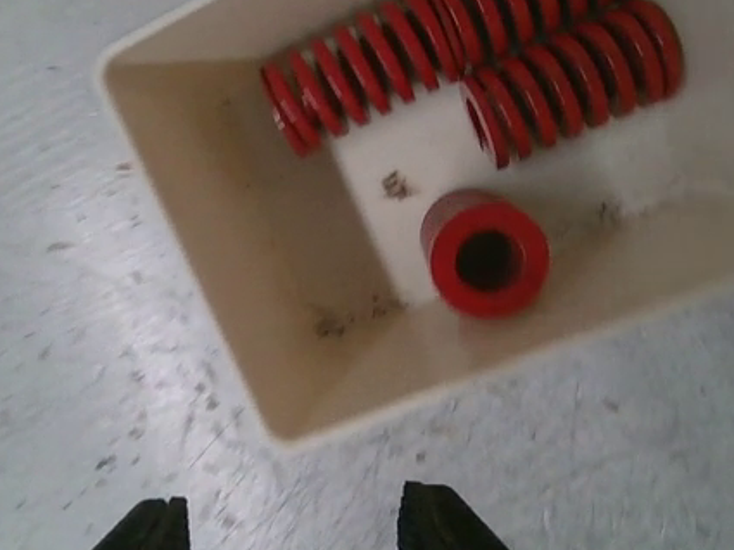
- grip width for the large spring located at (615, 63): 27 millimeters.
